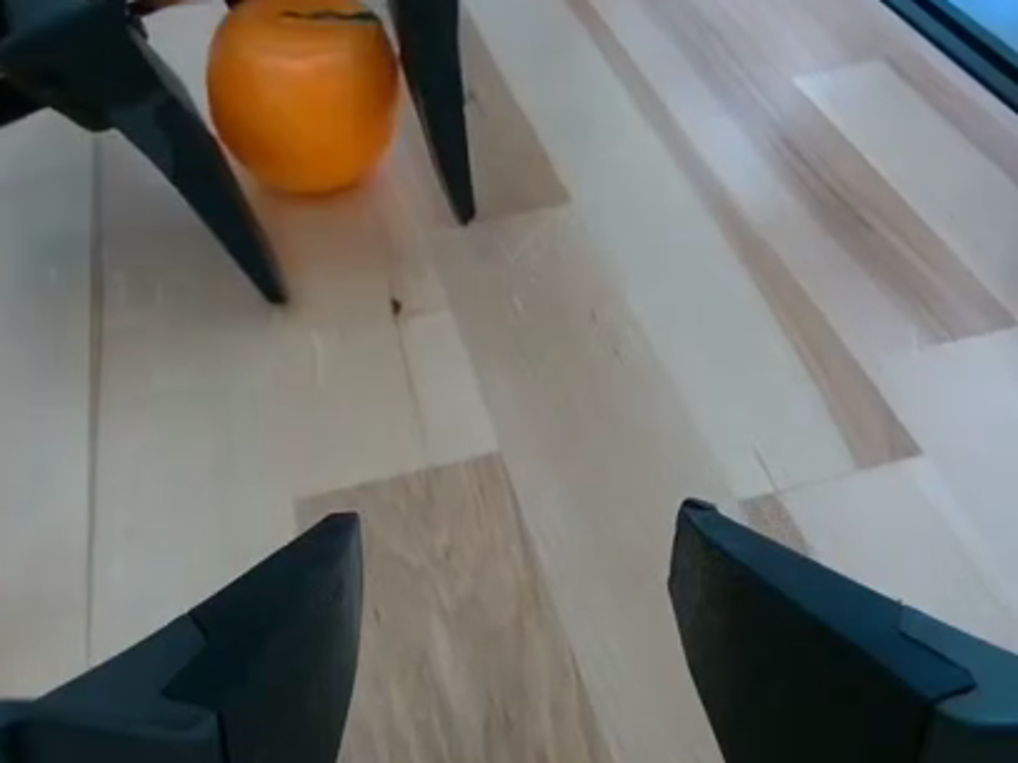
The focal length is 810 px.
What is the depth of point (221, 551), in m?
0.173
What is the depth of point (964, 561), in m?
0.164
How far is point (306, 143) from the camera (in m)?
0.210
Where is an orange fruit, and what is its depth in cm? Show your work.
Location: (303, 73)
Opposite edges: (208, 90), (396, 90)
Size in pixels = 396 - 208 = 188 px
Actual size ≈ 4.8 cm
Distance = focal length · actual size / size in pixels = 810 · 4.8 / 188 = 20.7 cm
